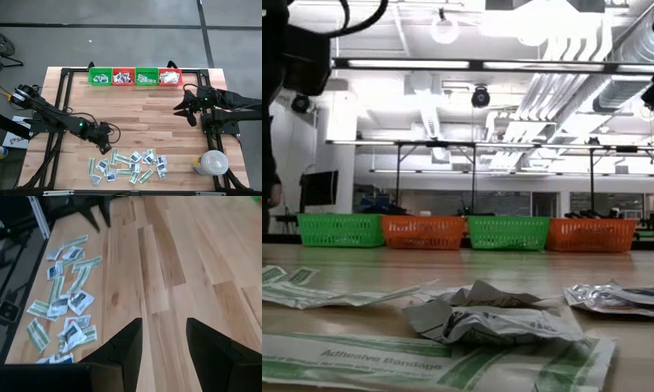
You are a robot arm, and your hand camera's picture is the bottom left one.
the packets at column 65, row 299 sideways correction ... left 21 cm
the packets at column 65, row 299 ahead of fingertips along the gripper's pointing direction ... 29 cm
